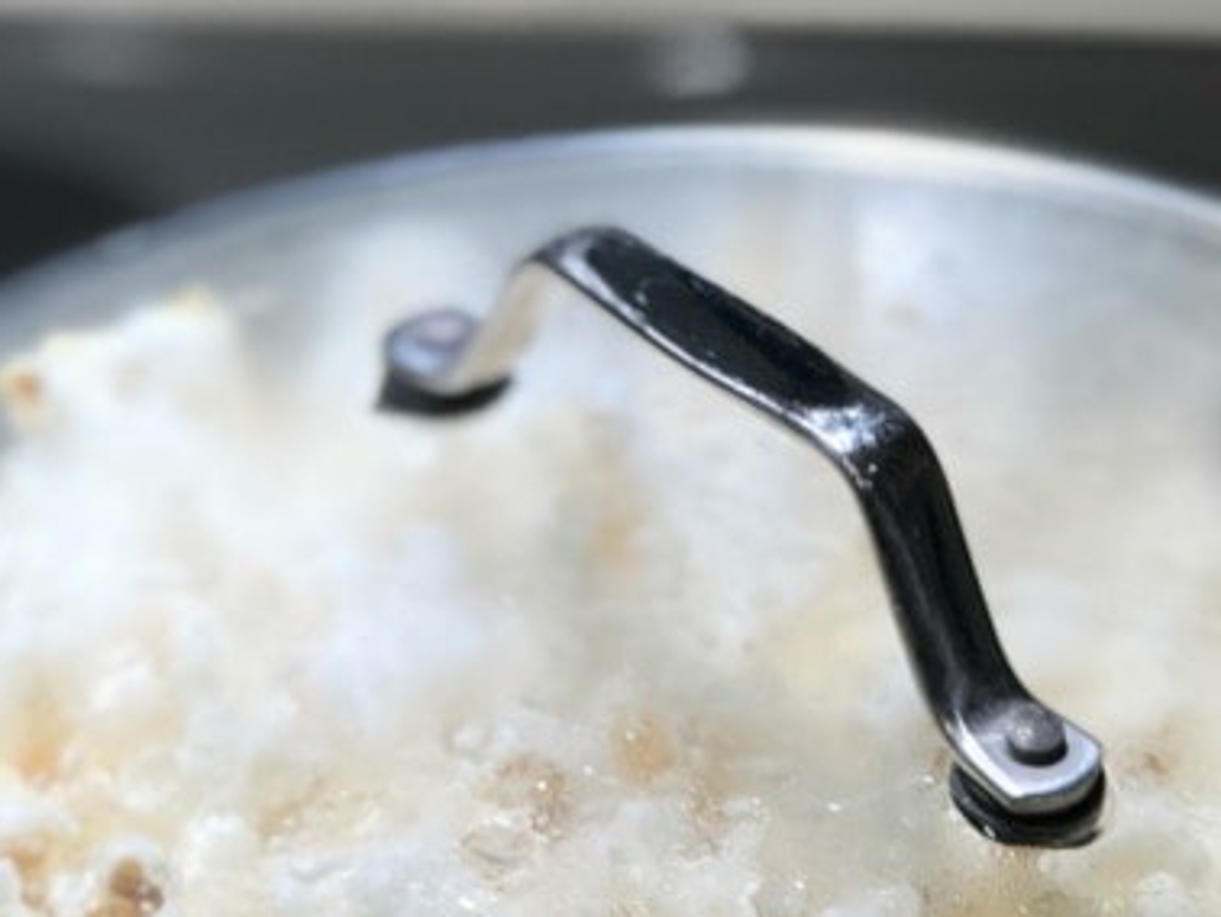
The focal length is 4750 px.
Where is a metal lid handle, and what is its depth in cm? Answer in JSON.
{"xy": [870, 456], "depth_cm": 61.1}
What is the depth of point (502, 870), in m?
0.618
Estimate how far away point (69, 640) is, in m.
0.665
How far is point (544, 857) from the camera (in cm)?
61.9
